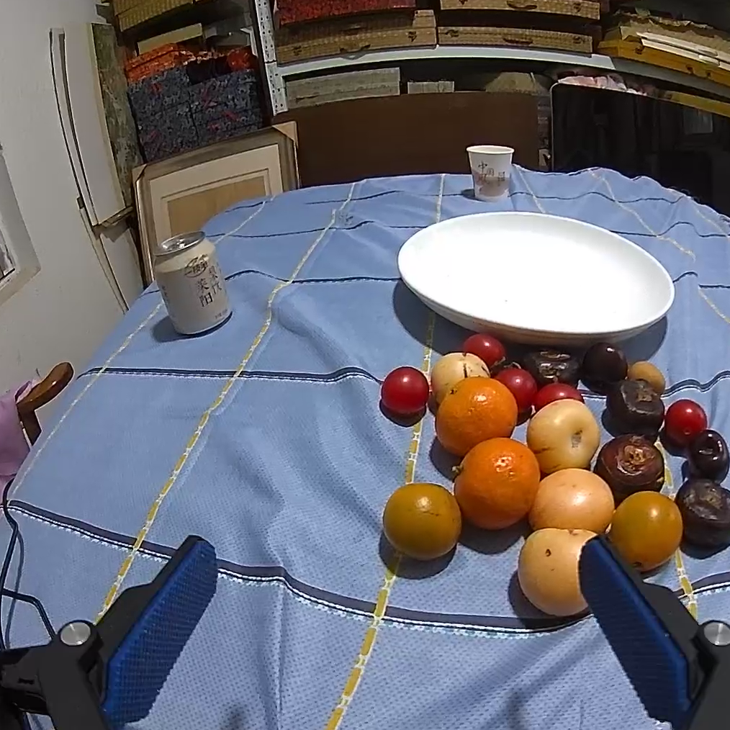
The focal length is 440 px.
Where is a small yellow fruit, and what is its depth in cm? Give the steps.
Position in the image: (457, 367)
Edges: (431, 386), (479, 359)
Size in the image = sqrt((479 - 431)**2 + (386 - 359)**2) = 55 px
True size ~ 3.5 cm
Depth = focal length * true size / size in the image = 440 * 3.5 / 55 = 28.0 cm
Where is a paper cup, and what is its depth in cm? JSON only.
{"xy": [489, 159], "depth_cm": 57.4}
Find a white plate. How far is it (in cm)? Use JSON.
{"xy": [517, 276], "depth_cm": 40.8}
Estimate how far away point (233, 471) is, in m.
0.26
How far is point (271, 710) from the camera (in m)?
0.15
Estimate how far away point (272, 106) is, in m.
1.23
